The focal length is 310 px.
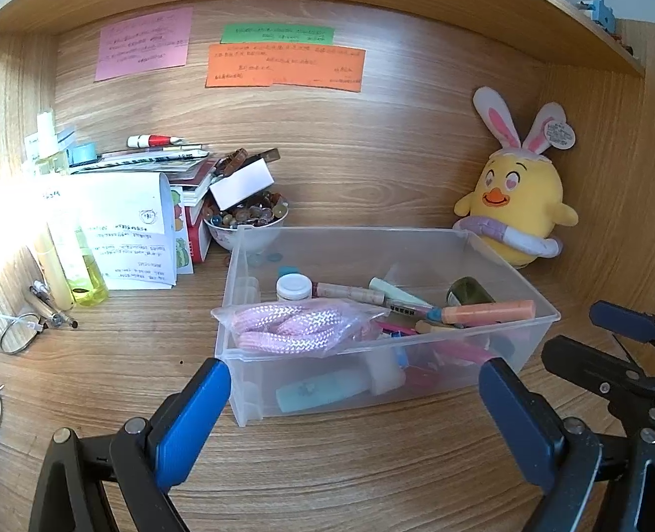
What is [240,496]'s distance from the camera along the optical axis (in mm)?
144

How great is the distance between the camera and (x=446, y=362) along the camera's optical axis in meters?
0.19

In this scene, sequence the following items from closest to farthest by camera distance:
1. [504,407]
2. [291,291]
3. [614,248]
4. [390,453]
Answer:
1. [504,407]
2. [390,453]
3. [291,291]
4. [614,248]

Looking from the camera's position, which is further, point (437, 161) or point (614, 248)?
point (437, 161)

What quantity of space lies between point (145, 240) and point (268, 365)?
0.685 feet

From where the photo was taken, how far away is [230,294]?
0.19 meters

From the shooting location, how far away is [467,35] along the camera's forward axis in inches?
12.94

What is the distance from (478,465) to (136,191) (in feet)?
1.18

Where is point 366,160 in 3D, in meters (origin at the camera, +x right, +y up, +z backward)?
(0.053, 0.153, -0.424)

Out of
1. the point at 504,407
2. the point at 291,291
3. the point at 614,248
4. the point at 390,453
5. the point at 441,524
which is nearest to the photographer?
the point at 504,407

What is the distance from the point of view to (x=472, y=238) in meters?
0.32

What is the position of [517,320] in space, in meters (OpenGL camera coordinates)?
(0.143, -0.040, -0.198)

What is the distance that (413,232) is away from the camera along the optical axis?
0.31 m

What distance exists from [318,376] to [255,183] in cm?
24.6

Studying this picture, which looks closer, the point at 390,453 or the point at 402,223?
the point at 390,453

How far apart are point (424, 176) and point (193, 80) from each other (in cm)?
36.9

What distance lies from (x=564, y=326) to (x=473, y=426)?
21.3cm

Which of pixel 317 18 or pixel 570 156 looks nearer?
pixel 317 18

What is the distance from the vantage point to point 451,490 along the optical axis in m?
0.15

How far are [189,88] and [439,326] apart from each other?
40.7 cm

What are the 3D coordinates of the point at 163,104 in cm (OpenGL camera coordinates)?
(-22.3, 21.5, -32.8)

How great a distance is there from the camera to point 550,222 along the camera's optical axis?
1.097 ft

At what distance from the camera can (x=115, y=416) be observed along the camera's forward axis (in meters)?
0.17
